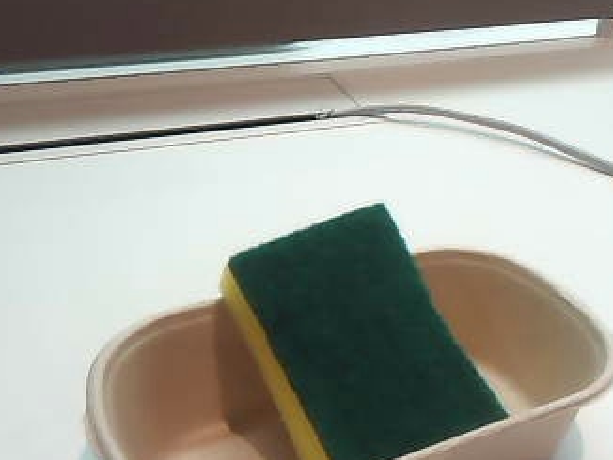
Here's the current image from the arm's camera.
what is distance of the surface at x=10, y=107 to the camera
No need to be exact.
Answer: 26 inches.
Guess how far the sponge at x=367, y=335 is from the lens. No need to be exact.
Answer: 12 inches.
In three-dimensional space, how far apart are the surface at x=429, y=149 and the surface at x=604, y=408? No need to be exact.
Answer: 11 inches.
Give the depth of the surface at x=587, y=325 relative to the camera. No need to be exact.
Answer: 13 inches.
The surface at x=183, y=316 — depth? No need to be exact.
Answer: 13 inches.
